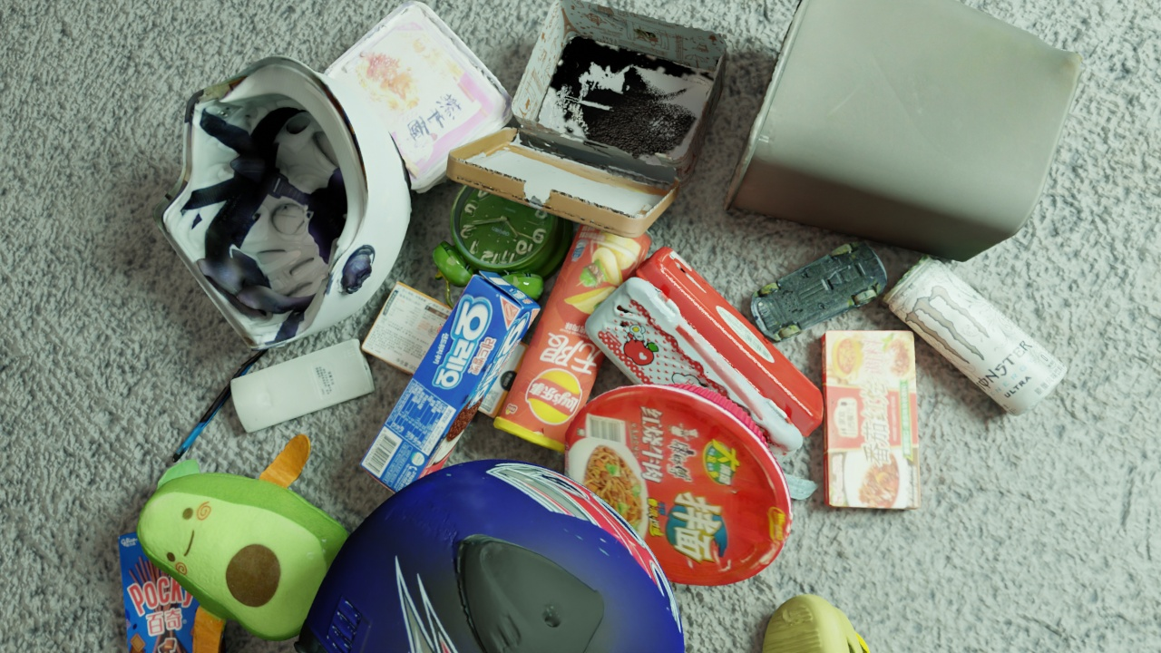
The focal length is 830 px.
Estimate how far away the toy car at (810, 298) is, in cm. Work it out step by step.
Endpoints: (756, 324), (881, 261)
Actual span ≈ 12.6 cm
Span in the image = sqrt((881 - 756)^2 + (324 - 261)^2) = 140 px
Depth = focal length * actual span / span in the image = 830 * 12.6 / 140 = 74.7 cm
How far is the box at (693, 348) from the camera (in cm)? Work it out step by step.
Endpoints: (619, 285), (795, 450)
Actual span ≈ 20.7 cm
Span in the image = sqrt((795 - 619)^2 + (450 - 285)^2) = 241 px
Depth = focal length * actual span / span in the image = 830 * 20.7 / 241 = 71.3 cm
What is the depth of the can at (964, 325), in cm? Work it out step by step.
Endpoints: (904, 273), (1046, 396)
Actual span ≈ 15.9 cm
Span in the image = sqrt((1046 - 904)^2 + (396 - 273)^2) = 188 px
Depth = focal length * actual span / span in the image = 830 * 15.9 / 188 = 70.2 cm
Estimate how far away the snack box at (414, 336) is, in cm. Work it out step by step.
Endpoints: (373, 322), (506, 391)
Actual span ≈ 14.3 cm
Span in the image = sqrt((506 - 373)^2 + (391 - 322)^2) = 150 px
Depth = focal length * actual span / span in the image = 830 * 14.3 / 150 = 79.1 cm
